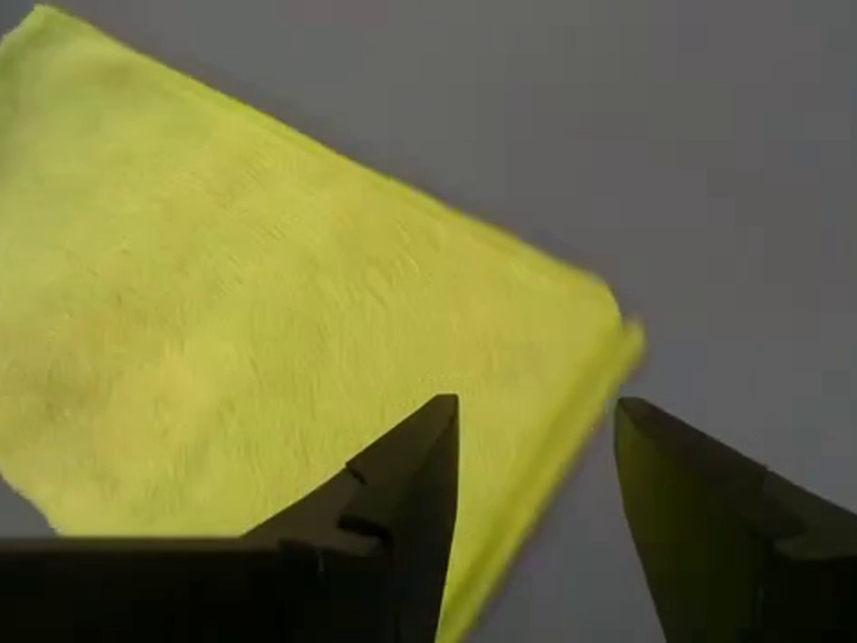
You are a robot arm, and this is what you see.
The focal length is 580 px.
Q1. Is the towel at (198,300) found on the right side of the jaws from the camera's view? Return JSON.
A1. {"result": false}

Q2. Forward gap along the tool axis between gripper tips and the towel at (198,300), in meters? Return JSON.
A2. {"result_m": 0.115}

